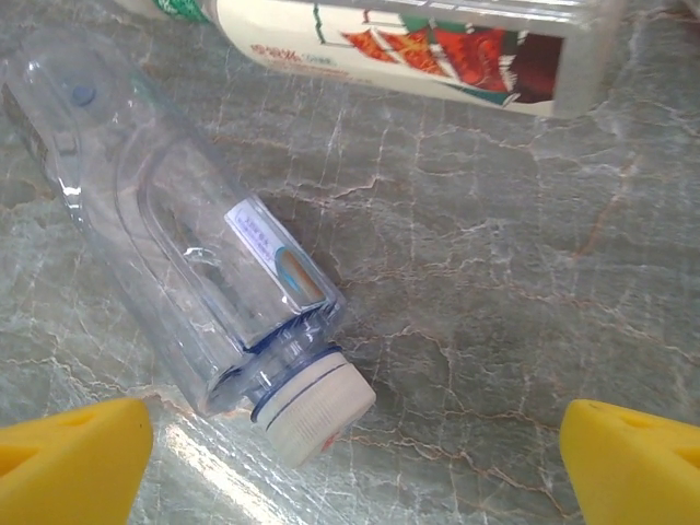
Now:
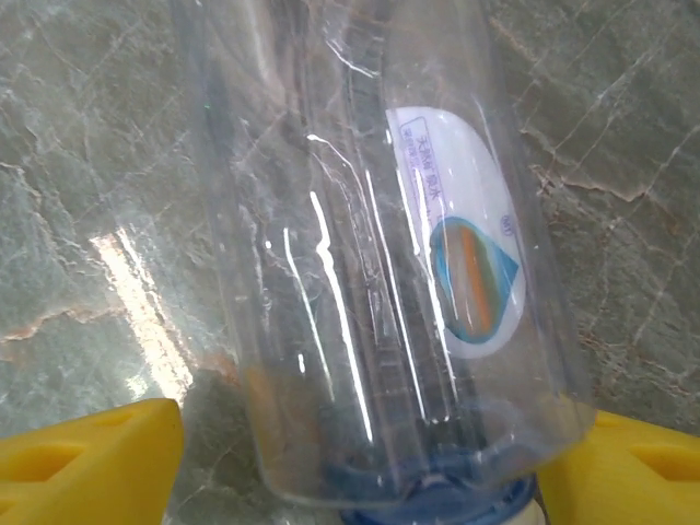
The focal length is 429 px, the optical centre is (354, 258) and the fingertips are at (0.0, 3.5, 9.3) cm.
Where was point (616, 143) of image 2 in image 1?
[349, 162]
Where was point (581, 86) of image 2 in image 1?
[318, 145]
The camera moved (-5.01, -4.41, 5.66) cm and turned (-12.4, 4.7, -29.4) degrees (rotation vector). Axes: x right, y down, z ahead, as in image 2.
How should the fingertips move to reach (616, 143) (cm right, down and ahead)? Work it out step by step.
Same point in image 1: (349, 162)
Lens distortion: small
With the camera's turn undone = (349, 162) rotated by (12.4, -4.7, 29.4) degrees = (389, 64)
Disparity in x = 389 - 616 = -227 px
Pixels from centre = 389 - 354 = 35 px
Depth = (focal length × move right - pixels from centre × move ahead) / disparity = (429 × (-5.01) - 35 × 5.66) / (-227) = (-2149.29 - 198.1) / (-227) = -2347.39 / (-227) = 10.3 cm
Right of the camera = (x - centre x) × depth / focal length = (616 - 354) × 10.3 / 429 = 6.3 cm
Down from the camera = (y - centre y) × depth / focal length = (143 - 258) × 10.3 / 429 = -2.8 cm
Offset = (right, down, depth) - fingertips = (6.3, -2.8, 10.3) - (0.0, 3.5, 9.3) = (6.3, -6.3, 1.0) cm
Between the fingers? no
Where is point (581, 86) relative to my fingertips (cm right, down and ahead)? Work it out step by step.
Same point in image 1: (318, 145)
Lens distortion: small
With the camera's turn undone = (318, 145) rotated by (12.4, -4.7, 29.4) degrees = (370, 28)
Disparity in x = 370 - 581 = -211 px
Pixels from centre = 370 - 354 = 16 px
Depth = (focal length × move right - pixels from centre × move ahead) / disparity = (429 × (-5.01) - 16 × 5.66) / (-211) = (-2149.29 - 90.56) / (-211) = -2239.85 / (-211) = 10.6 cm
Right of the camera = (x - centre x) × depth / focal length = (581 - 354) × 10.6 / 429 = 5.6 cm
Down from the camera = (y - centre y) × depth / focal length = (86 - 258) × 10.6 / 429 = -4.2 cm
Offset = (right, down, depth) - fingertips = (5.6, -4.2, 10.6) - (0.0, 3.5, 9.3) = (5.6, -7.7, 1.3) cm
Between the fingers? no
